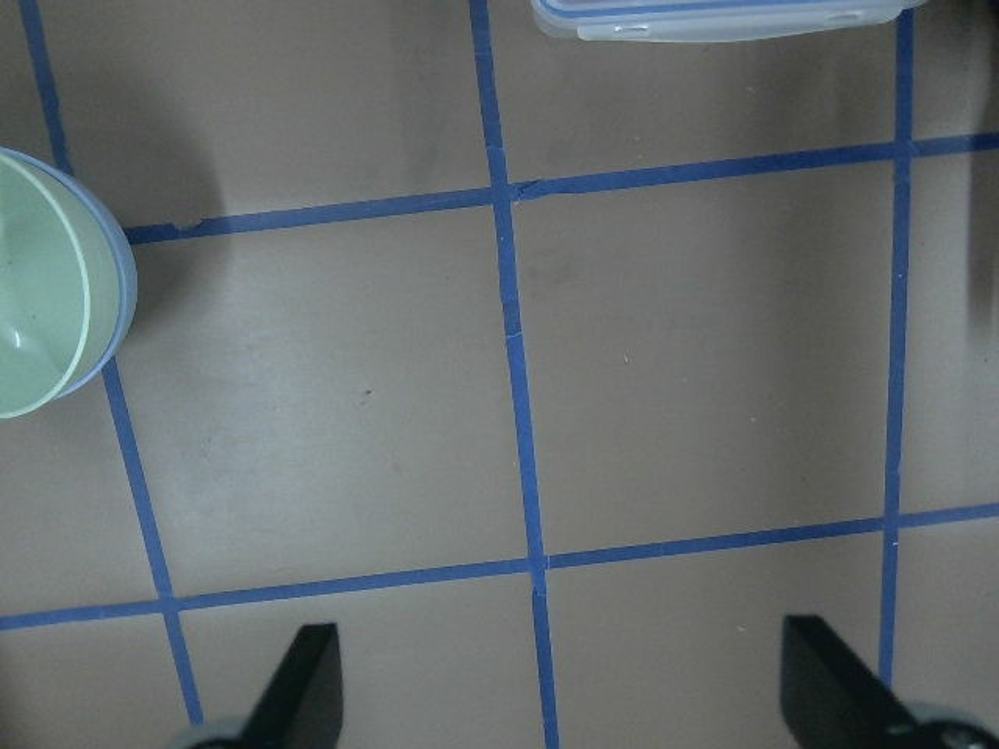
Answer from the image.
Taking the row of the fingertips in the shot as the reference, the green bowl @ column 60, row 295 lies above it.
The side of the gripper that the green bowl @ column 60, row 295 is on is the left.
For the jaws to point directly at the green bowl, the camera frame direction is up.
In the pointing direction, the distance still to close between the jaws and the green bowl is 10.3 in.
